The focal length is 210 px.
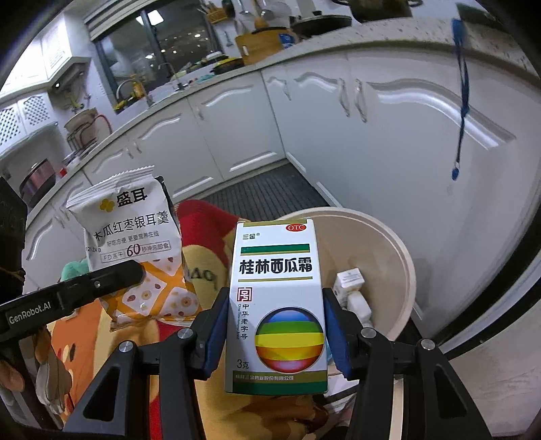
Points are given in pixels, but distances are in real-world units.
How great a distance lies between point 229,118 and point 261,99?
0.762ft

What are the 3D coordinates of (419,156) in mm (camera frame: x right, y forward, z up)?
(269, 289, 153)

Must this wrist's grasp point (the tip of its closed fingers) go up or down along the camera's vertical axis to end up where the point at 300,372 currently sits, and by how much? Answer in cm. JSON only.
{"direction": "down", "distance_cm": 2.5}

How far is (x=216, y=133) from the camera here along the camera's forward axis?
1.16m

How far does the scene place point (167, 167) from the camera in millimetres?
1211

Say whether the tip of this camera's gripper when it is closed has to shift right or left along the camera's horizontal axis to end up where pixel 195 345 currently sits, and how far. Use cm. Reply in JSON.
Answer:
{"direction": "left", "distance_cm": 3.2}

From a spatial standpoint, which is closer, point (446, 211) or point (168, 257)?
point (168, 257)

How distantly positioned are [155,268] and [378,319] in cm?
40.4

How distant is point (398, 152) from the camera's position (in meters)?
0.34

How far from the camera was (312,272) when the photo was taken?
11.1 cm

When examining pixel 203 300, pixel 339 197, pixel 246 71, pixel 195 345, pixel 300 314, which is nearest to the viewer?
pixel 195 345

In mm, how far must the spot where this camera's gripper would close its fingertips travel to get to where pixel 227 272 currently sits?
195

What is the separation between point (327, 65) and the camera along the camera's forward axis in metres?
0.40

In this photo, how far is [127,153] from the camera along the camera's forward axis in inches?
40.80

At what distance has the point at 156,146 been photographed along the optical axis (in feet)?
3.57

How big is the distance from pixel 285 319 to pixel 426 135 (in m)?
0.36

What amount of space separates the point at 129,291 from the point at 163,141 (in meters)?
1.30

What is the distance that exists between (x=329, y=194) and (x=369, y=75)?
611 millimetres

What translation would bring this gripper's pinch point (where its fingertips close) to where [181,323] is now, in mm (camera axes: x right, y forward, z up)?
(-75, 21, -31)

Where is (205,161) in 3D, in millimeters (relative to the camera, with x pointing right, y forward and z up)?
(-446, 1268, 524)

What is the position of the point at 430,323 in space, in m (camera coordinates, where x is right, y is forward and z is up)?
(0.422, 0.405, -0.221)

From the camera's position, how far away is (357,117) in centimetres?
41.7

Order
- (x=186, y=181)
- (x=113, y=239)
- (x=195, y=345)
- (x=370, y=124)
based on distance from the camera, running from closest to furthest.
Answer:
(x=195, y=345) < (x=113, y=239) < (x=370, y=124) < (x=186, y=181)

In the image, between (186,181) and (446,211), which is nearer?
(446,211)

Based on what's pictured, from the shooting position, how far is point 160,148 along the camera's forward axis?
1.11m

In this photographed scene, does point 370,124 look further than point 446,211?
Yes

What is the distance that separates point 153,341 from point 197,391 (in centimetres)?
8.0
